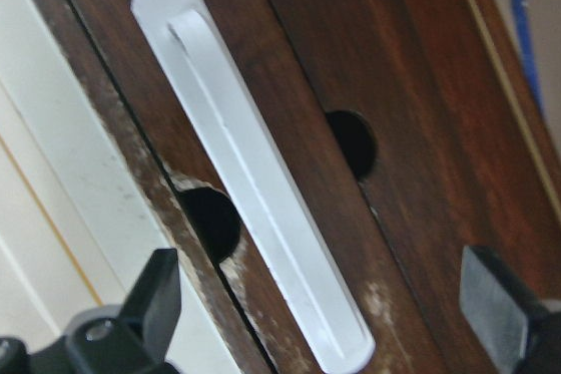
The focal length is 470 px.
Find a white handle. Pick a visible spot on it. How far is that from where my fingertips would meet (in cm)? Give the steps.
Where the fingertips would meet: at (319, 245), depth ~ 15.9 cm
White handle: at (169, 8), depth ~ 20.3 cm
Forward = object depth - fingertip depth = 20.3 - 15.9 = 4.4 cm
Right of the fingertips ~ -6.1 cm
Down from the fingertips ~ -9.2 cm
Distance = sqrt(forward**2 + right**2 + down**2) = sqrt(4.4**2 + (-6.1)**2 + (-9.2)**2) = 11.9 cm
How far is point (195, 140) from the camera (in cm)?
21.3
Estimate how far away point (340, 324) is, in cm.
22.6
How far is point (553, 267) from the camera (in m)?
0.27
